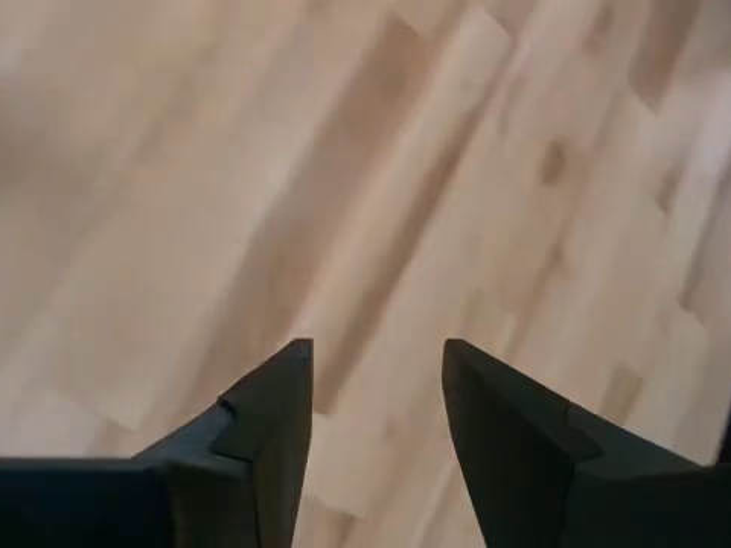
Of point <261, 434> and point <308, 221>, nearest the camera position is point <261, 434>.
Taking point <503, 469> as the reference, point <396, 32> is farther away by 0.219 meters.
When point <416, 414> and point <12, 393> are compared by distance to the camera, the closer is point <12, 393>.
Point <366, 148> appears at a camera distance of 0.286 meters.
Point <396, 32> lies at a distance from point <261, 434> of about 0.290 meters.
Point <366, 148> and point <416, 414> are 0.157 meters apart.
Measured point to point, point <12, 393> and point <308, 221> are 0.159 meters apart.
